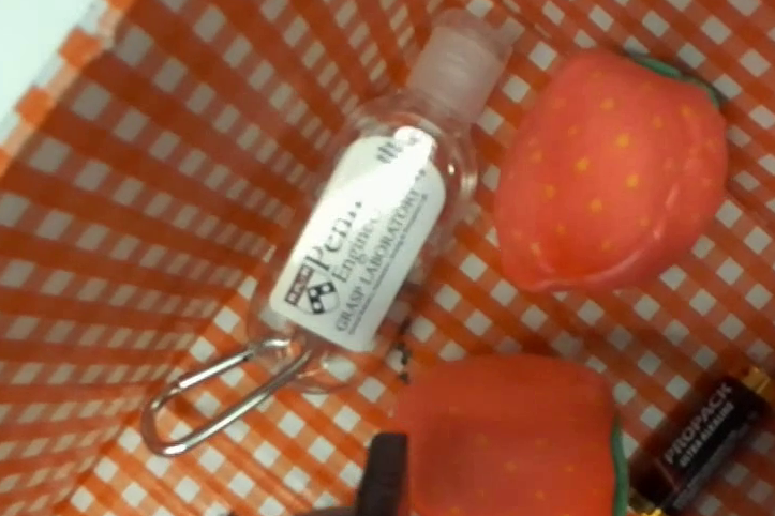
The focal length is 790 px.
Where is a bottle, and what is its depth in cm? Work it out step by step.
Position in the image: (342, 282)
Endpoints: (241, 416), (506, 43)
Size in the image = √((506 − 241)² + (416 − 43)²) = 458 px
True size ≈ 11.4 cm
Depth = focal length × true size ÷ size in the image = 790 × 11.4 ÷ 458 = 19.7 cm
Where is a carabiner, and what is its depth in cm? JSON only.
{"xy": [165, 448], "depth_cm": 20.4}
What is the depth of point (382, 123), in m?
0.186
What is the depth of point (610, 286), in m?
0.172
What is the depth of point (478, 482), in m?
0.168
